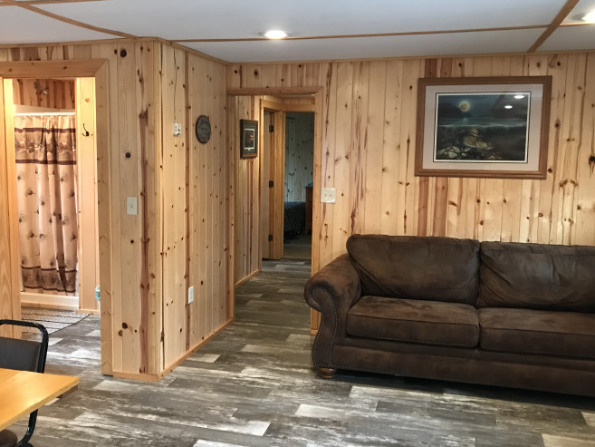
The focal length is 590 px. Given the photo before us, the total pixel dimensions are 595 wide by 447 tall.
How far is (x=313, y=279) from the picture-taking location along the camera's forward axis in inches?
155

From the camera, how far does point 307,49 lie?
163 inches

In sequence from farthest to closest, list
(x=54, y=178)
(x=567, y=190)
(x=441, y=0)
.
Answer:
(x=54, y=178) → (x=567, y=190) → (x=441, y=0)

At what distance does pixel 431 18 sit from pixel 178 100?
177 centimetres

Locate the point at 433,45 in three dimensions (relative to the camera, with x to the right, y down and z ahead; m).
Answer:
(0.92, -1.20, 3.97)

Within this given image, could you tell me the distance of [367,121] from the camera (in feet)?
15.3

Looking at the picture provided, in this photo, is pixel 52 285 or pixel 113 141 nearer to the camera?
pixel 113 141

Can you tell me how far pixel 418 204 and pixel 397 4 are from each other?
2.04 m

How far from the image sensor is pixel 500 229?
4.48 metres

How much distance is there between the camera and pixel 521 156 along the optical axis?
4.39 metres

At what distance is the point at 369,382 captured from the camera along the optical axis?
395 cm

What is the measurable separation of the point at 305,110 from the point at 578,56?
4.00m

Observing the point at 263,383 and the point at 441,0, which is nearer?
the point at 441,0

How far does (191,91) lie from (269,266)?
374 cm

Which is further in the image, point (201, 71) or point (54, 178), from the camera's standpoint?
point (54, 178)

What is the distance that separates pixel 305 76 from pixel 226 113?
2.44 feet

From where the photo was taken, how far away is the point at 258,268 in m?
7.22

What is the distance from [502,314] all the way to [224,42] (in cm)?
257

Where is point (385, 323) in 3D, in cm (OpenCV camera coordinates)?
(57, 65, 382)

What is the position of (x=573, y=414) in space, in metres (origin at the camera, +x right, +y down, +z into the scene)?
(1.63, 1.13, 3.48)

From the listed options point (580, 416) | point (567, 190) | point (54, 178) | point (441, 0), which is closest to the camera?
point (441, 0)

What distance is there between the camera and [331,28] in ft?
11.2

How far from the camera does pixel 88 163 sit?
17.2 ft
